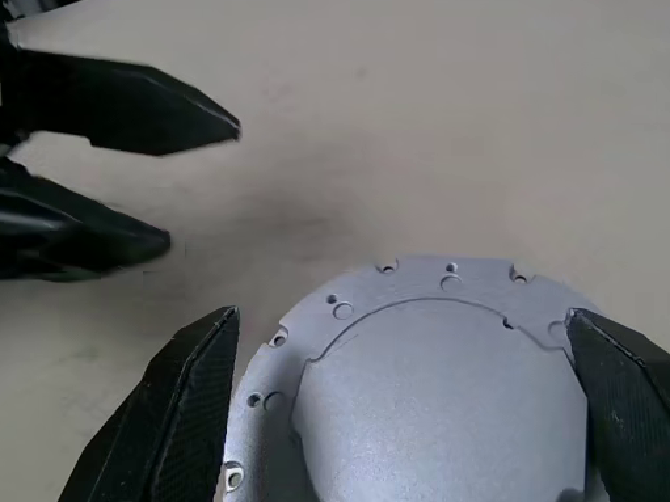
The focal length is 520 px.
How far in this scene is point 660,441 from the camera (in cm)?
7.0

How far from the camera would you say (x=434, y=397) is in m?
0.09

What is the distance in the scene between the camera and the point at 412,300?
11.0 centimetres

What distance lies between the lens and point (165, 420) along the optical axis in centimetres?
6.9

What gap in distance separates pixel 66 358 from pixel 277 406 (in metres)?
0.12

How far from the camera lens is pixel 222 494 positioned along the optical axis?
0.467 ft

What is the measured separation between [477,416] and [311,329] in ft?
0.12

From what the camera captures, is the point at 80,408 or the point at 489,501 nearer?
the point at 489,501

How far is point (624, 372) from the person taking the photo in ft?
0.26

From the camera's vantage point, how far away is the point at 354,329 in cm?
10.7

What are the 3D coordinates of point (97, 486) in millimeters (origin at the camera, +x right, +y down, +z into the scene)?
(-28, 28, 62)

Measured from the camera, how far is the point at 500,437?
88 mm

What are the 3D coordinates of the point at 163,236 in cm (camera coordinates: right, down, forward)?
(-3.9, -0.3, 12.0)

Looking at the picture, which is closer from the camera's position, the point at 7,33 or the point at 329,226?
the point at 7,33

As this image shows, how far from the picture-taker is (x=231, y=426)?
0.10 metres

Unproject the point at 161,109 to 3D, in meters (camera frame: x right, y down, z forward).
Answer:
(-0.051, -0.042, 0.153)

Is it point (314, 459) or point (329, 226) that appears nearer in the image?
point (314, 459)

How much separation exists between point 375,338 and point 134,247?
56 millimetres

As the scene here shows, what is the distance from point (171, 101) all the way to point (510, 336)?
113mm

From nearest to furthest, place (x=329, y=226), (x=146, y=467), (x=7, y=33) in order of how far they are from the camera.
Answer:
(x=146, y=467) < (x=7, y=33) < (x=329, y=226)

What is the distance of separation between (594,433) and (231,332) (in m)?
0.07

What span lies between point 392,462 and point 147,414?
43 mm

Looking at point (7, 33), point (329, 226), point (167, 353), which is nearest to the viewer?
point (167, 353)
